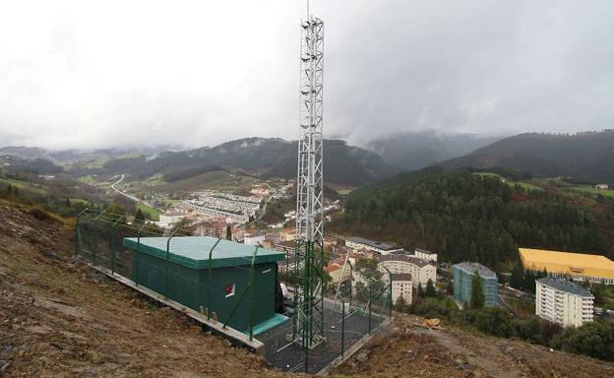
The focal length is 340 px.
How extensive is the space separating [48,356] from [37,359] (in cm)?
13

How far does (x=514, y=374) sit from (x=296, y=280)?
17.5ft

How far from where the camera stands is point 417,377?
19.1 feet

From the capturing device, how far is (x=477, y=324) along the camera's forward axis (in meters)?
19.0

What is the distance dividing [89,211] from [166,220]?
183 feet

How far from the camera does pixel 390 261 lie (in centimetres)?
5741

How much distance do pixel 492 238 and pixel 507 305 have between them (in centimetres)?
3405

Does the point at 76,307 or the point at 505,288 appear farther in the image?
the point at 505,288

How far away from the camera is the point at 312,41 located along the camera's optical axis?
10.3 meters

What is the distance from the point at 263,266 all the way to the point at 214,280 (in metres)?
1.55

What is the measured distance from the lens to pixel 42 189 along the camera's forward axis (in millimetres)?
41844

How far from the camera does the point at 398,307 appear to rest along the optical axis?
77.8 feet

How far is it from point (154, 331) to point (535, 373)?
7.26 m

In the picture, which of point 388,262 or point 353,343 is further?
point 388,262

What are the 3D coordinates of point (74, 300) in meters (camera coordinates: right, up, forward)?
(-4.61, -2.21, 6.71)

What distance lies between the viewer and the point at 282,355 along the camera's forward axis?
8.16 meters

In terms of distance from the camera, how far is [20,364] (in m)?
3.73

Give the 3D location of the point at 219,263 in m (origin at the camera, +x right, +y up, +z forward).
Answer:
(-2.06, -1.76, 8.02)

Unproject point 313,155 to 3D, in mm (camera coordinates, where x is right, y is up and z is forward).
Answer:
(193, 1025, 10227)

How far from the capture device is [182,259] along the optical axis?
816cm

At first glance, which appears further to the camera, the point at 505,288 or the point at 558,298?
the point at 505,288

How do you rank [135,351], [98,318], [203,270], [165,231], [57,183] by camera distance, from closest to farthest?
[135,351] < [98,318] < [203,270] < [165,231] < [57,183]

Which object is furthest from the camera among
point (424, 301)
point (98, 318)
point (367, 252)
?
point (367, 252)
